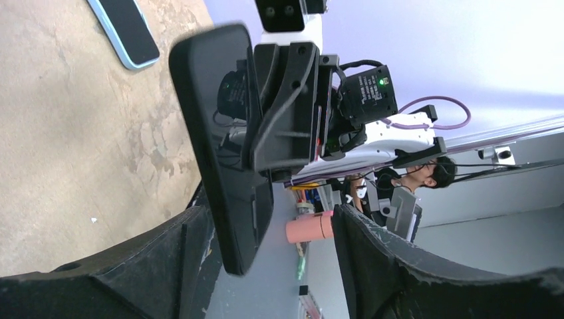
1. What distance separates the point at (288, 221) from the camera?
Roughly 0.880 meters from the viewpoint.
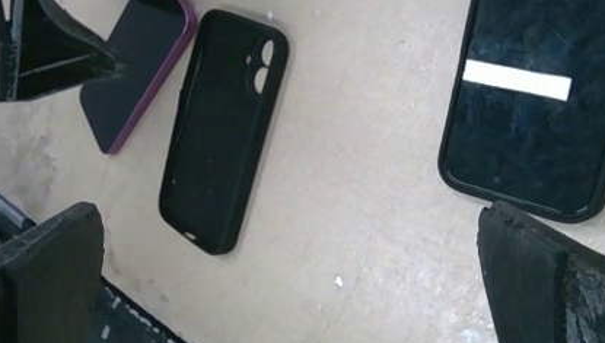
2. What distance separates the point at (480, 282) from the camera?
Roughly 0.301 meters from the viewpoint.
